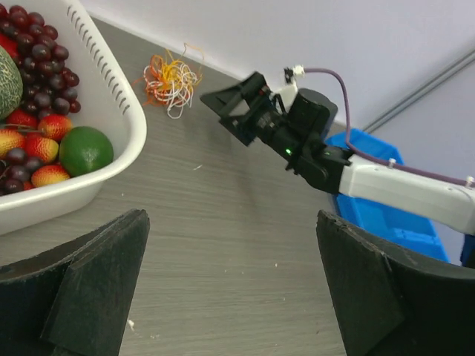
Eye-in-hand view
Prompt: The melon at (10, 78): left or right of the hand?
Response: Left

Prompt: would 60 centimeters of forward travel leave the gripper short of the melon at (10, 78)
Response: No

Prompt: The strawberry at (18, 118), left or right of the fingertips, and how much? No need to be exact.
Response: 29 centimeters to the left

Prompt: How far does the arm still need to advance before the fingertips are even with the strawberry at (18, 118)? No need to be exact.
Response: 23 centimeters

